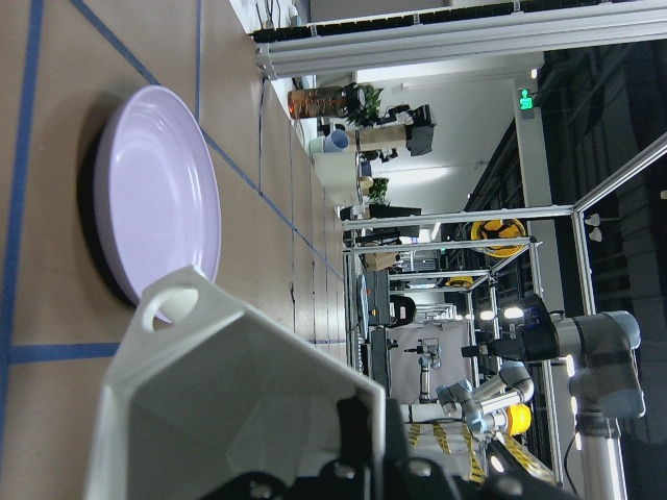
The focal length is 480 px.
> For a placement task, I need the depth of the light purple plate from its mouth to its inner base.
around 2.3 centimetres
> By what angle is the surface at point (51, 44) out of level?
around 0 deg
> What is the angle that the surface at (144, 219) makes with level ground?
around 1 deg
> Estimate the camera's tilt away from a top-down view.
around 83 deg
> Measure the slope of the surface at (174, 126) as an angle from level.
around 35 deg
